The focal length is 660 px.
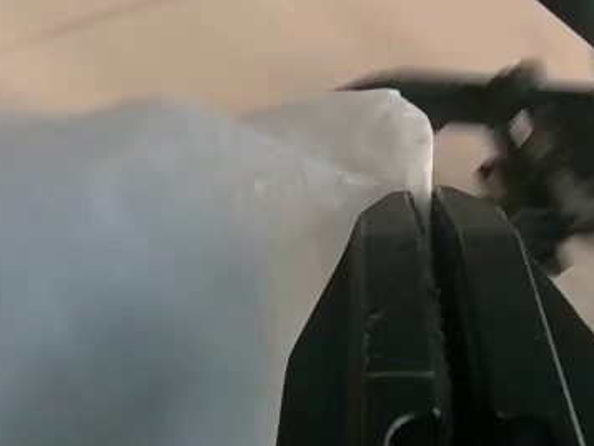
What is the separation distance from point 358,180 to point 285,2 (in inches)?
11.78

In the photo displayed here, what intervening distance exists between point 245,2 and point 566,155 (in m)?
0.208

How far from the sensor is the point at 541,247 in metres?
0.231

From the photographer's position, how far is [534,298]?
0.067 m

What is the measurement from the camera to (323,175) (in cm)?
11.5

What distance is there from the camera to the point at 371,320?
0.065 metres

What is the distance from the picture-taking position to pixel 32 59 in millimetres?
250

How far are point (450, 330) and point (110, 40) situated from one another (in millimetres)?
247

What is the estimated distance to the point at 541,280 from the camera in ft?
0.234

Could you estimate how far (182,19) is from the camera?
1.038 ft

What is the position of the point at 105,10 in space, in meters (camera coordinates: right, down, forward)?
(-0.084, -0.094, 0.290)

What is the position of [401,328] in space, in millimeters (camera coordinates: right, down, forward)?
(10, 10, 64)

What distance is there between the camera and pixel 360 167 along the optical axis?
0.109 meters

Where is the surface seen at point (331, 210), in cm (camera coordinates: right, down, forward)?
(0.6, -0.2, 11.2)

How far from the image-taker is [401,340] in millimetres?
62
